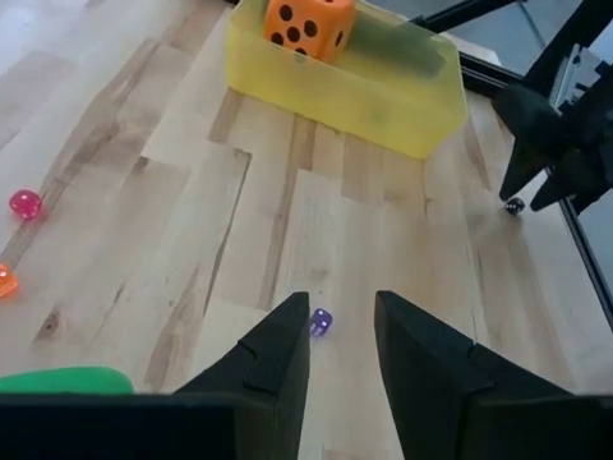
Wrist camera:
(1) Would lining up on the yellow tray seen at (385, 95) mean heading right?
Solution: yep
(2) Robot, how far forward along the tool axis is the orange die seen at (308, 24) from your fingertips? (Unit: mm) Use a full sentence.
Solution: Counting only the direction the gripper points, the orange die seen at (308, 24) is ahead of the jaw tips by 402 millimeters.
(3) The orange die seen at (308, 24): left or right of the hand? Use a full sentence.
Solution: Aligning the TCP with the orange die seen at (308, 24) requires a shift to the left.
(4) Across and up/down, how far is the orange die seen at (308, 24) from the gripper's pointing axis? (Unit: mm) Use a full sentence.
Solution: The sideways and vertical offset from the gripper's axis to the orange die seen at (308, 24) is 11 millimeters to the left and 116 millimeters up.
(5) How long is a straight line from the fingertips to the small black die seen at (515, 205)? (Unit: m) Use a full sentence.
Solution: Measured at the fingertips, my distance to the small black die seen at (515, 205) is 0.406 meters.
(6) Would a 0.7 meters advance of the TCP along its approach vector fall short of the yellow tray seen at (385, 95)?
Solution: nope
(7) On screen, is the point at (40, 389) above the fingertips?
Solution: Nope.
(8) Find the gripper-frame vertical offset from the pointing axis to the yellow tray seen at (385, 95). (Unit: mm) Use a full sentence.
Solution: The TCP, moving up or down in the end effector's frame to center on the yellow tray seen at (385, 95), needs to go 45 millimeters up.
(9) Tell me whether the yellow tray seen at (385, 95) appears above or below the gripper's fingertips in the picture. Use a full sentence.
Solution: In the picture, the yellow tray seen at (385, 95) is above the gripper's fingertips.
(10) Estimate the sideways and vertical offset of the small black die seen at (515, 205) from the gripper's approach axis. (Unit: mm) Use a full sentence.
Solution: The alignment correction needed for the small black die seen at (515, 205) in gripper coordinates is 215 millimeters to the right and 68 millimeters down.
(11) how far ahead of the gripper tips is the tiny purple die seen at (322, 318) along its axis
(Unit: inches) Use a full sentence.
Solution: The forward offset of the tiny purple die seen at (322, 318) from the gripper's fingertips along the gripper's axis is 6.0 inches.
